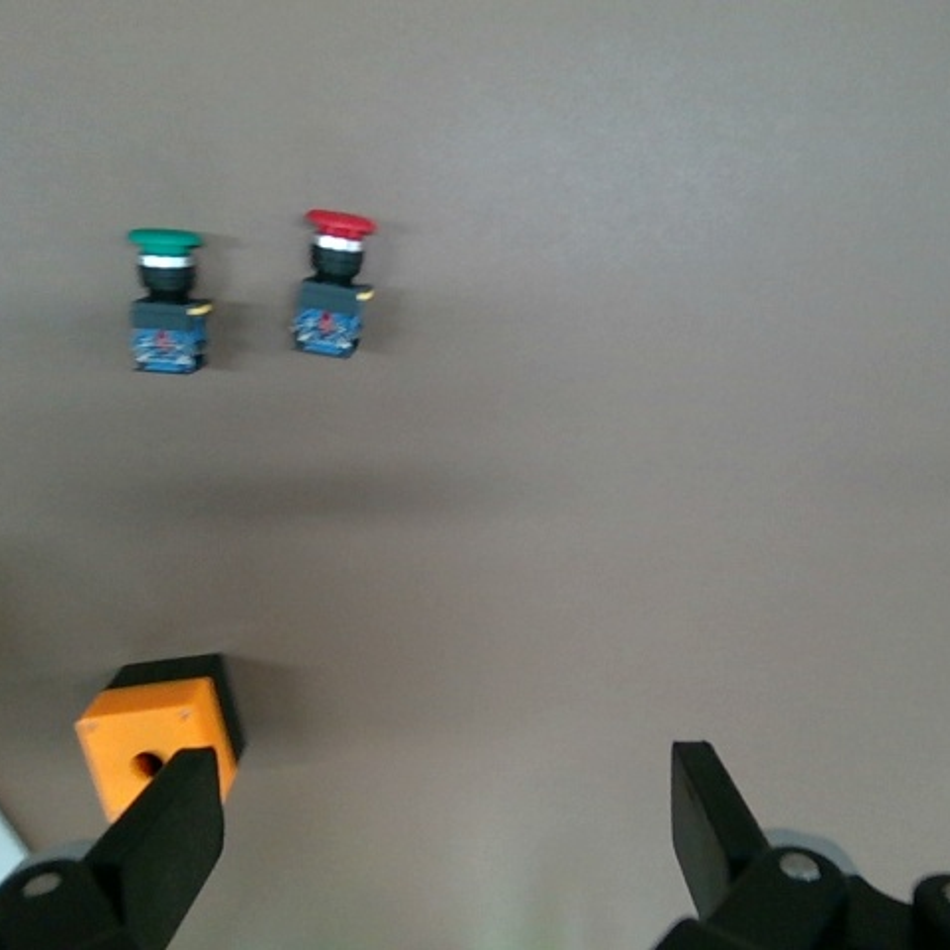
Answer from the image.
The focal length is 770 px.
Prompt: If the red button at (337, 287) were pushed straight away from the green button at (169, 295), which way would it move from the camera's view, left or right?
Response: Right

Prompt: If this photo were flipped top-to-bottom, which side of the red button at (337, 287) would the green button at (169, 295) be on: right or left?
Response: Left

